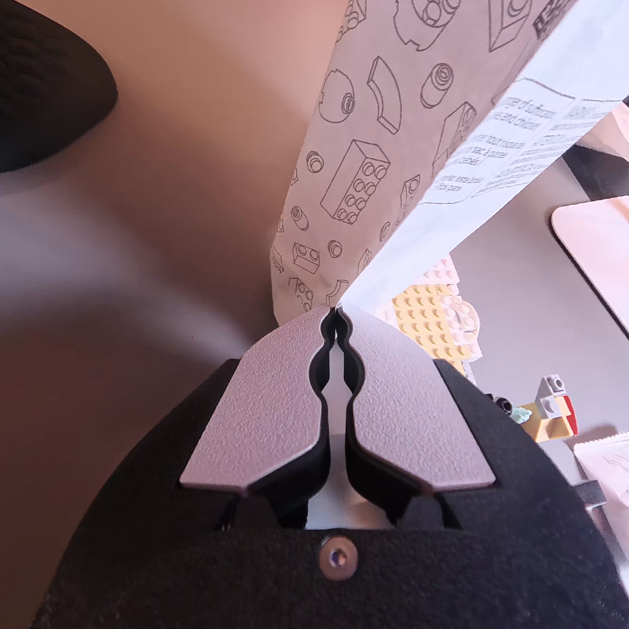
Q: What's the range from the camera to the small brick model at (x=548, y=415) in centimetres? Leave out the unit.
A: 12.7
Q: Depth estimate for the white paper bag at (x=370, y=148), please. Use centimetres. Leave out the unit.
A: 9.8
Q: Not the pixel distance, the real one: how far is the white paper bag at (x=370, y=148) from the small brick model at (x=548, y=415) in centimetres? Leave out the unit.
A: 12.4
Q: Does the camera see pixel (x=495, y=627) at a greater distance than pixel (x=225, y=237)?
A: No.
